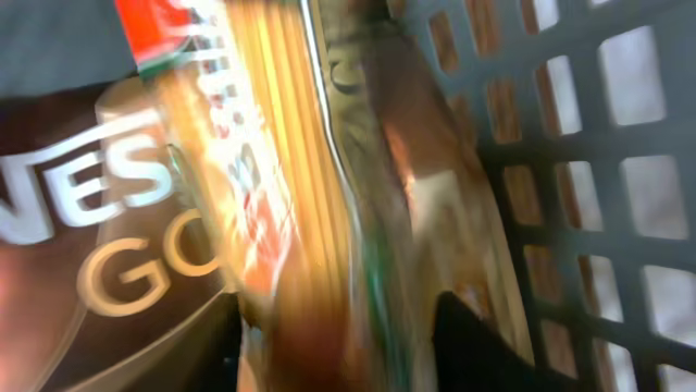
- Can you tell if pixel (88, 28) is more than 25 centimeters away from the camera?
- No.
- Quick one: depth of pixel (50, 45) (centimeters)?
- 14.8 centimeters.
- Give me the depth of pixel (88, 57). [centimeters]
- 15.2 centimeters.
